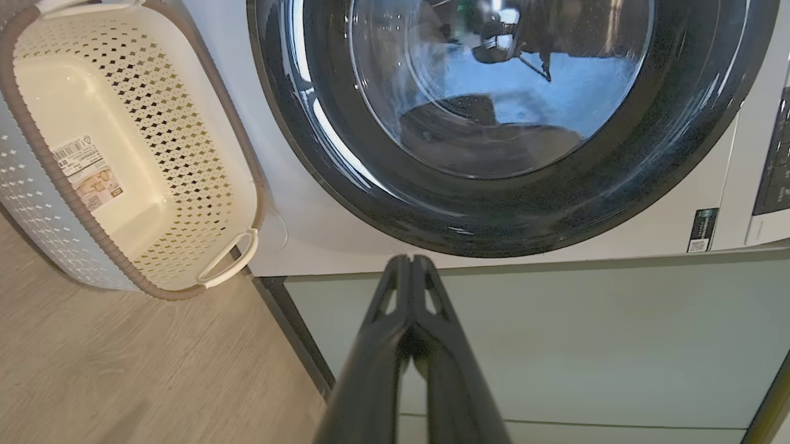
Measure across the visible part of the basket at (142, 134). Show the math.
Real size ≈ 24.6 cm
Edges: (8, 209), (225, 89)
Size in pixels = √((225 - 8)² + (209 - 89)²) = 248 px
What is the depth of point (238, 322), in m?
0.658
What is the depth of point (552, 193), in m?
0.444
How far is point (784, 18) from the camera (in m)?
0.323
